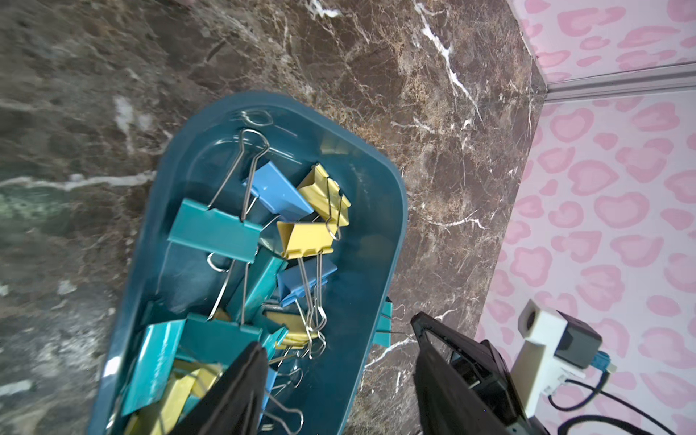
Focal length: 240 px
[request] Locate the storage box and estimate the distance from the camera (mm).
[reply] (399,210), 190 mm
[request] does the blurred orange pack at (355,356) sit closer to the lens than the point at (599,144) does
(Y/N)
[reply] not found
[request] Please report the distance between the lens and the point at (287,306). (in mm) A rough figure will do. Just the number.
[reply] 208
